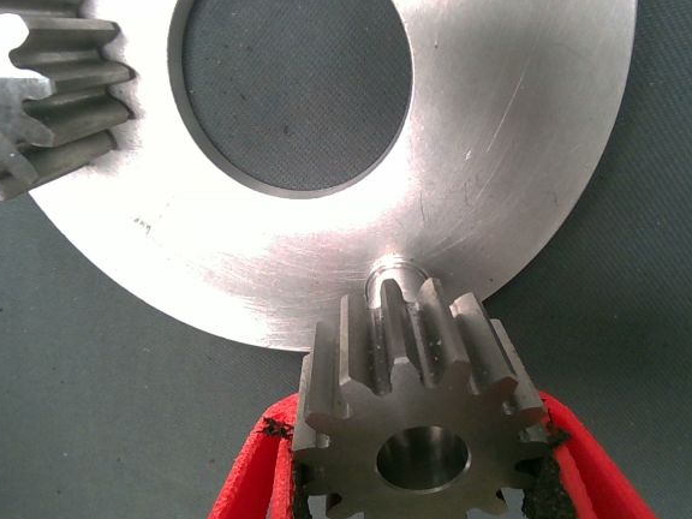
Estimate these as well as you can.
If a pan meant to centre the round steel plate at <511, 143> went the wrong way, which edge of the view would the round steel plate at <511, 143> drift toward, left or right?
right
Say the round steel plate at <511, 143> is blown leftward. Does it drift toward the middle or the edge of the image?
the middle
